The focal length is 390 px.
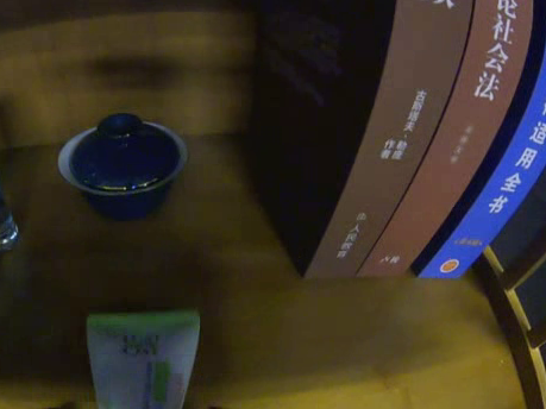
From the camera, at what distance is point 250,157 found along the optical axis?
31.6cm

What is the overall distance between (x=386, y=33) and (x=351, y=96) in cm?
4.0

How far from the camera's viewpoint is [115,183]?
0.644 ft

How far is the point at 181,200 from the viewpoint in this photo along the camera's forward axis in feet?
0.863

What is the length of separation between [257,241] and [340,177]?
90 millimetres

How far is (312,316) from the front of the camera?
0.686 feet

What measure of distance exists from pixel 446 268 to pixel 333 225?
4.13 inches

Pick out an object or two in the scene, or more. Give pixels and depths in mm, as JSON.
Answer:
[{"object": "wooden countertop", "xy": [377, 369], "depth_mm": 191}, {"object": "dark blue lidded bowl", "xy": [123, 164], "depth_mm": 201}]

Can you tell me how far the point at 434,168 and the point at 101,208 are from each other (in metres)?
0.187

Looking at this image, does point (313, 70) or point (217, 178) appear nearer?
point (313, 70)

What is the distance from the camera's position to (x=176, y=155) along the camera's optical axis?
223mm

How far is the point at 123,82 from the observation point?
0.899 feet

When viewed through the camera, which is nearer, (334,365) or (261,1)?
(334,365)

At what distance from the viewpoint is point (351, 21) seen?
142 mm

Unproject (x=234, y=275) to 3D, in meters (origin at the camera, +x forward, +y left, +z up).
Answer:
(0.221, 0.021, -0.047)

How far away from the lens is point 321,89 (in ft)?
0.601

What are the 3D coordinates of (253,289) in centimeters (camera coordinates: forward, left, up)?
(21.6, 1.0, -5.4)

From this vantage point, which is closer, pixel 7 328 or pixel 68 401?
pixel 68 401
